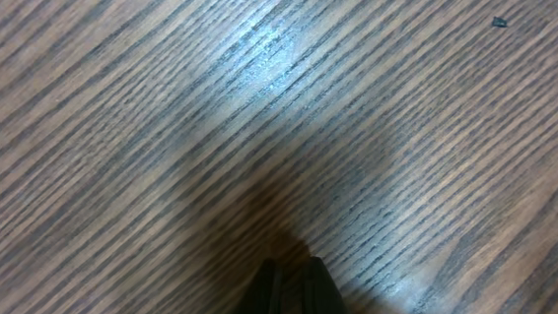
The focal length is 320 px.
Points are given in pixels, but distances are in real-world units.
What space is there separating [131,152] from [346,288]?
0.255ft

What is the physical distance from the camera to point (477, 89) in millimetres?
94

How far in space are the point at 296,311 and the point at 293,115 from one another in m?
0.061

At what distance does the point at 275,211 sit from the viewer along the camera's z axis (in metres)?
0.097

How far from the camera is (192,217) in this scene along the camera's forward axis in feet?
0.320

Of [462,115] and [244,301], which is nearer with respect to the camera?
[244,301]

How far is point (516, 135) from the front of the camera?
0.095 m

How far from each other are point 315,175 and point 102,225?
67mm

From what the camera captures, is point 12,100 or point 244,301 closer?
point 244,301

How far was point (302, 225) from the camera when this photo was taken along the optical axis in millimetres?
97

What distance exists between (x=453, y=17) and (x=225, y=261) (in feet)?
0.329

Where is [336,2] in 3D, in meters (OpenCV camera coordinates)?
(0.017, -0.045, 0.094)

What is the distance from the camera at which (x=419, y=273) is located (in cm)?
9.7

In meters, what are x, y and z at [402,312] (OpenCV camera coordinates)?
(0.039, 0.049, 0.098)

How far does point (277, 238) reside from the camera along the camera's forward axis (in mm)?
97

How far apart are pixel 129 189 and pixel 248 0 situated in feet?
0.218

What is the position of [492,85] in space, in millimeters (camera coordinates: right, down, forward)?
(64, -22, 94)

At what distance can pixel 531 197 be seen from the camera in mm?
95

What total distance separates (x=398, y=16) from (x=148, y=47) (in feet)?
0.243

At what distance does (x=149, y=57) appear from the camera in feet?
0.313

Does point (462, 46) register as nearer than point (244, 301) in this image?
No
